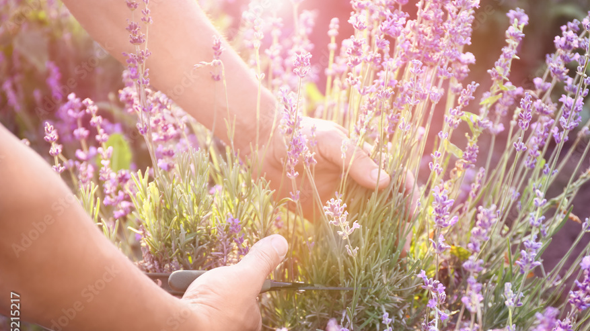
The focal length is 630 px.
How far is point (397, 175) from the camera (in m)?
0.59
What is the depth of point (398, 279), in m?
0.59
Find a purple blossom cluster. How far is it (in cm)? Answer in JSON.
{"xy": [294, 134], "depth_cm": 53.0}
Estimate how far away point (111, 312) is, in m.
0.45
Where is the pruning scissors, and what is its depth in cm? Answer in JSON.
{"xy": [190, 276], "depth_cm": 54.7}
